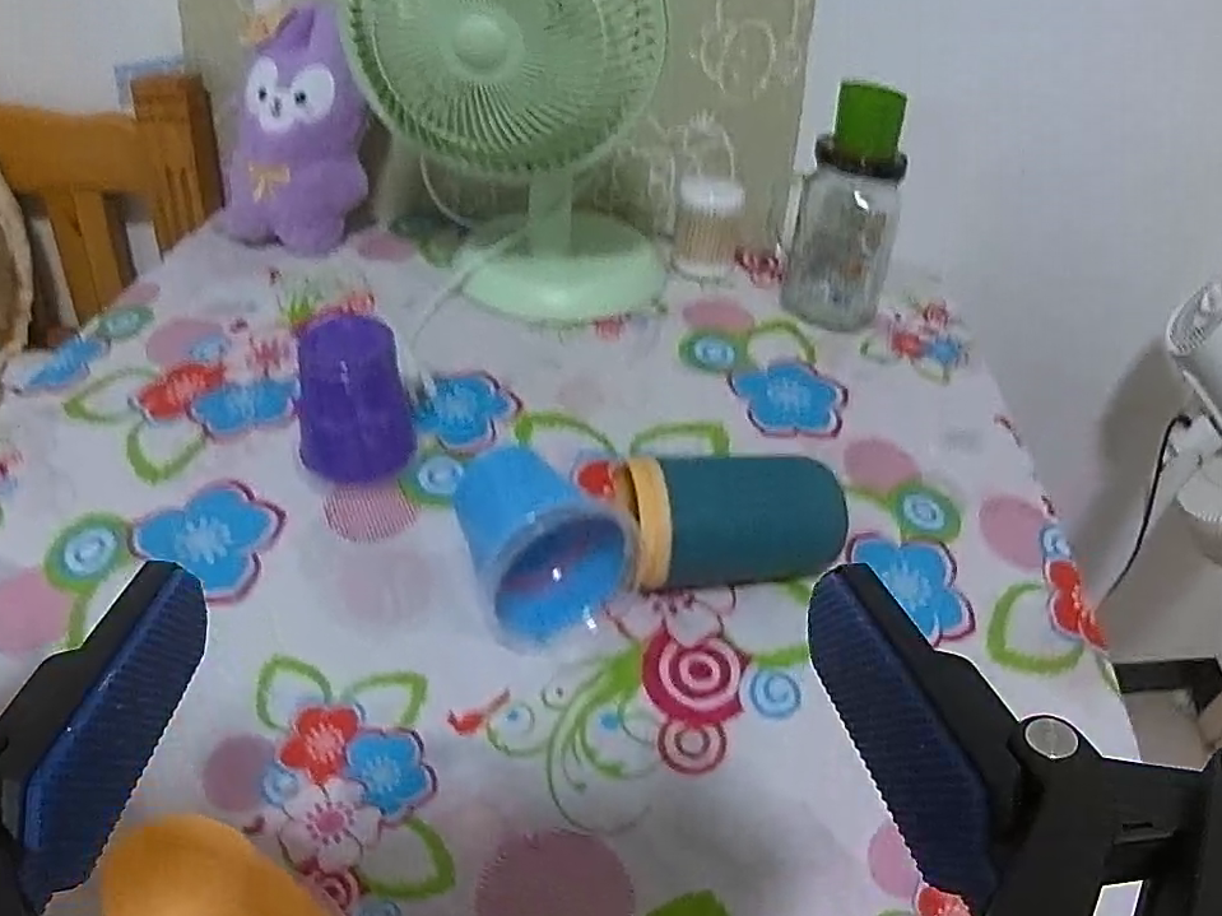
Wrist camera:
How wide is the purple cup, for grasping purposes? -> My estimate is 5.9 cm.
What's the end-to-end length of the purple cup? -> around 9.2 cm
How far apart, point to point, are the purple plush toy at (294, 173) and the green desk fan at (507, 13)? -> They're about 28.0 cm apart.
